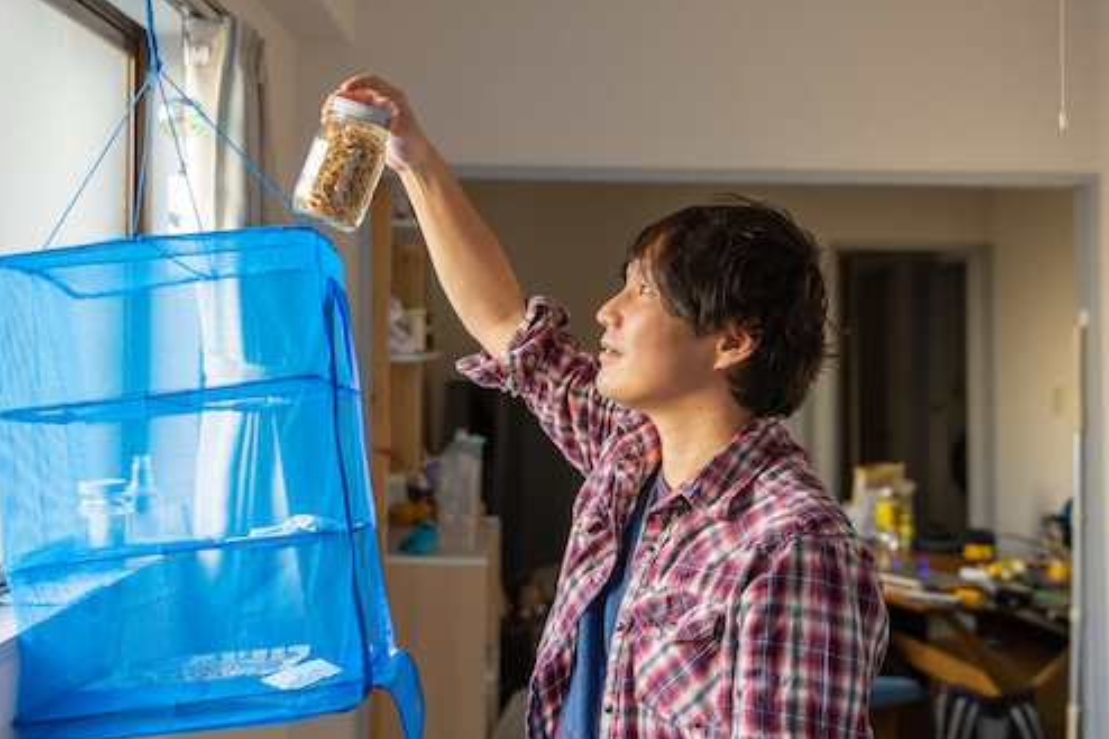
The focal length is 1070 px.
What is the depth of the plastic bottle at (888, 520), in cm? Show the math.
Endpoints: (887, 486), (887, 552)
True span ≈ 25.3 cm
Span in pixels = 552 − 486 = 66 px
Depth = focal length × true span / span in pixels = 1070 × 25.3 / 66 = 410.2 cm
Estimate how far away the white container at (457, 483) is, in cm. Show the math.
Endpoints: (461, 429), (454, 553)
True span ≈ 40.4 cm
Span in pixels = √((461 − 454)² + (553 − 429)²) = 124 px
Depth = focal length × true span / span in pixels = 1070 × 40.4 / 124 = 348.6 cm
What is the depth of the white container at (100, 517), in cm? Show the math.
Endpoints: (103, 478), (103, 547)
True span ≈ 9.1 cm
Span in pixels = 547 − 478 = 69 px
Depth = focal length × true span / span in pixels = 1070 × 9.1 / 69 = 141.1 cm
